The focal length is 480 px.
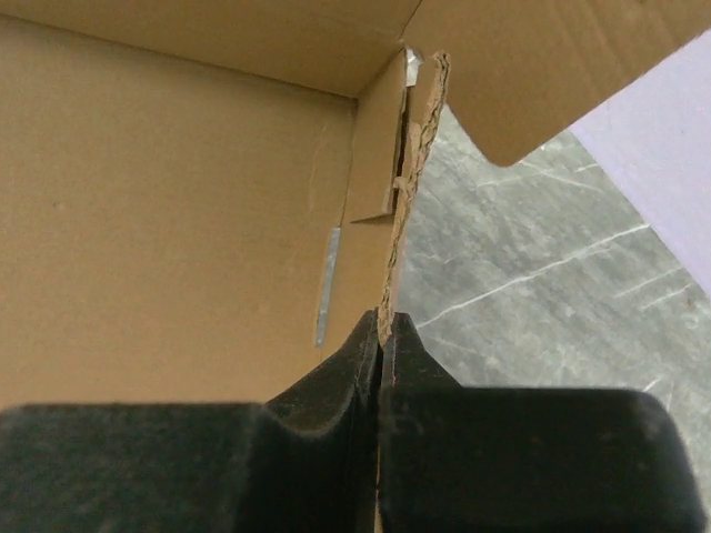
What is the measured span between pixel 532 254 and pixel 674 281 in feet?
0.470

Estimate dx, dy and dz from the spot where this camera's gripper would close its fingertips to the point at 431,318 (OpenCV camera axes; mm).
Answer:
(39, 15, 160)

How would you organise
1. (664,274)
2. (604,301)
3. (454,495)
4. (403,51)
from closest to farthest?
(454,495), (403,51), (604,301), (664,274)

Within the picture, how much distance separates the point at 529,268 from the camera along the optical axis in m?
0.344

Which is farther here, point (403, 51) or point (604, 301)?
point (604, 301)

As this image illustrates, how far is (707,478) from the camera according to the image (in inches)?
12.75

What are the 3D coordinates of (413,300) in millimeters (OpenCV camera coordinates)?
(38, 22, 310)

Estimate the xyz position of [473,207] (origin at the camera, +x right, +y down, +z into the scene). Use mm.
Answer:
(88, -44, 349)

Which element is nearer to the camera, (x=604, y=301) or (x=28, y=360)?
(x=28, y=360)

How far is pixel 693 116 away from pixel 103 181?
0.385 metres

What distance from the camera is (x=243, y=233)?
0.215 m

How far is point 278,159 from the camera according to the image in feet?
0.697

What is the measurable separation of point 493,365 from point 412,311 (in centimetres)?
6.5

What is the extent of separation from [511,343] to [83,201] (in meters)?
0.256

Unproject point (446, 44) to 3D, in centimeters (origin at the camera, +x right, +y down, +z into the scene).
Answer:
(2.8, -6.8, 14.6)

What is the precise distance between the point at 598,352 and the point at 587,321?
0.024 m

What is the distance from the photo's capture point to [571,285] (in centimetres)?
34.9

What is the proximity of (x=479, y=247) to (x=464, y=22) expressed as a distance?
0.715 ft

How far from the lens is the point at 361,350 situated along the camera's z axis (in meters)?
0.108

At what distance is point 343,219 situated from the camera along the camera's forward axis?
0.689ft

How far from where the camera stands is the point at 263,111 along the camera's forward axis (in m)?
0.209

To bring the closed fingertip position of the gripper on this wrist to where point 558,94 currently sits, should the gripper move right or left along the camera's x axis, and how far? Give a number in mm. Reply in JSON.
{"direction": "right", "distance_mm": 43}

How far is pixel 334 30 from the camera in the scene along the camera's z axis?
0.538ft

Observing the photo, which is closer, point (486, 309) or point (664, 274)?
point (486, 309)

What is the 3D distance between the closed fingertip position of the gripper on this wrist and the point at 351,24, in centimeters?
9.9

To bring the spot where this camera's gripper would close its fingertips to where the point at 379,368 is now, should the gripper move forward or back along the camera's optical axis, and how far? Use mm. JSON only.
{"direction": "back", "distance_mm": 49}

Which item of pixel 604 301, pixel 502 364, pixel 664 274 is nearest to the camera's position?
pixel 502 364
